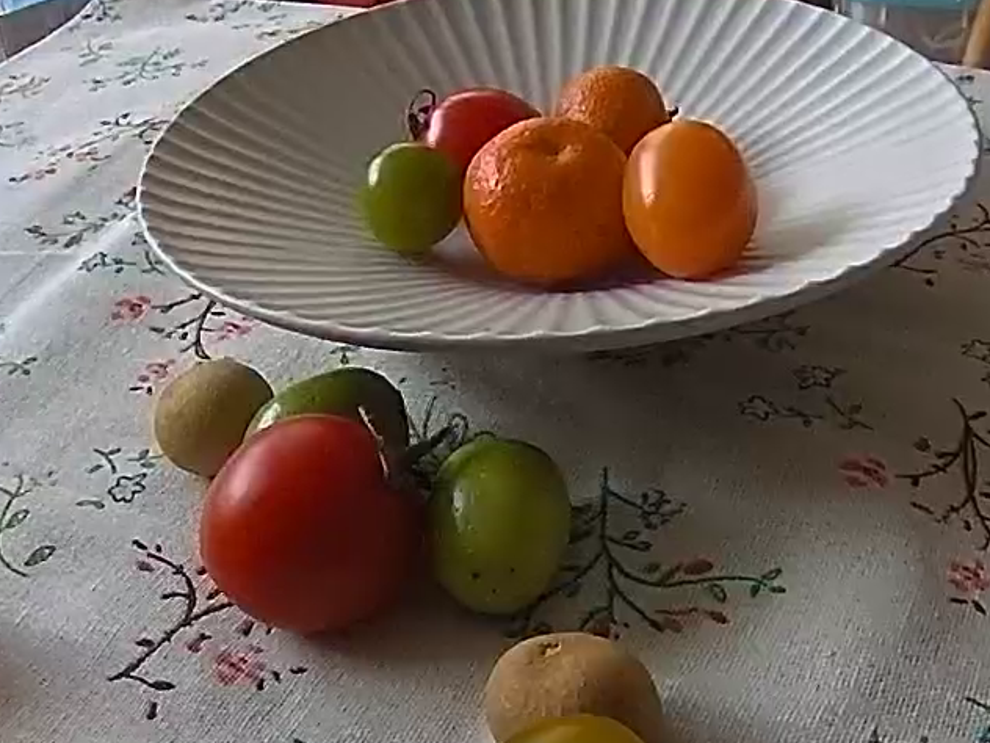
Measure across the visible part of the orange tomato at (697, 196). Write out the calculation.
Actual span ~ 3.0 cm
Edges: (625, 221), (751, 178)
Apparent span = sqrt((751 - 625)**2 + (221 - 178)**2) = 133 px
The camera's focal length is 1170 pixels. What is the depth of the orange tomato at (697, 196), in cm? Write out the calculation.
Distance from the camera = focal length * actual span / apparent span = 1170 * 3.0 / 133 = 26.4 cm
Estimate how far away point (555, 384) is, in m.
0.264
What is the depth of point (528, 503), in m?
0.208
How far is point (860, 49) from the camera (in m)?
0.312
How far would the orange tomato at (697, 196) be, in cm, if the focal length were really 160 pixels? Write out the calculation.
Distance from the camera = focal length * actual span / apparent span = 160 * 3.0 / 133 = 3.6 cm
